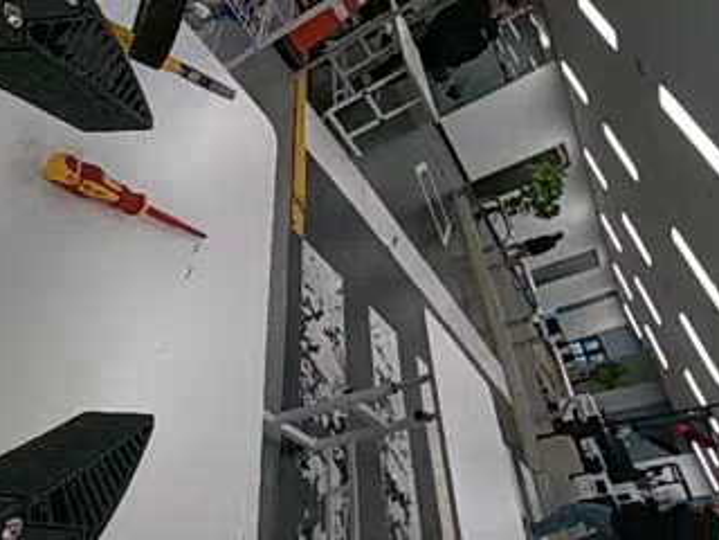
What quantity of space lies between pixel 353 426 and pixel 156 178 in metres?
2.03

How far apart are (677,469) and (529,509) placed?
5.70 meters

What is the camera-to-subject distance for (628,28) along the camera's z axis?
5.50 meters

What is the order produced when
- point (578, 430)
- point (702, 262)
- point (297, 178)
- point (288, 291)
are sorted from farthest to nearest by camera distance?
point (578, 430) > point (702, 262) > point (297, 178) > point (288, 291)

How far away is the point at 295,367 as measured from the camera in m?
2.08

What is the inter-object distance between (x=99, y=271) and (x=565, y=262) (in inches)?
389.98

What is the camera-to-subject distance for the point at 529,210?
862.6cm

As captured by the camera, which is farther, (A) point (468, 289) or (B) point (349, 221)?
(A) point (468, 289)

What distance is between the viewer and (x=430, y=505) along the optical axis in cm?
283.5

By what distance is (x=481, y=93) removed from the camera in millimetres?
8089

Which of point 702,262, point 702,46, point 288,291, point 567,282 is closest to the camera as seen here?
point 288,291

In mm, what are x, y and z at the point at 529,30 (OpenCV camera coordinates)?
(2627, -3728, 7679)

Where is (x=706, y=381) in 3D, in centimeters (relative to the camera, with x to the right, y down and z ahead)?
(529.2, 170.2, 770.2)

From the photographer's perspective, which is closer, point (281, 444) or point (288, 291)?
point (281, 444)

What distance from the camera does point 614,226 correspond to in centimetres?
903.0

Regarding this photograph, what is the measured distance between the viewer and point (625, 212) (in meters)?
8.64

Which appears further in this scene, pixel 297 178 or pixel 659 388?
pixel 659 388

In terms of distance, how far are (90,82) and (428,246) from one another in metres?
5.20

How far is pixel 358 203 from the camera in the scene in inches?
144.75

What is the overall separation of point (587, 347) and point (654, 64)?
5.96 meters

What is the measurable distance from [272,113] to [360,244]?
1035 millimetres

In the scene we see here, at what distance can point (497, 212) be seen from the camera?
881.5 cm

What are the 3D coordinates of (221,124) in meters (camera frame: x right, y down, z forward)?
(-0.207, -0.216, 0.716)
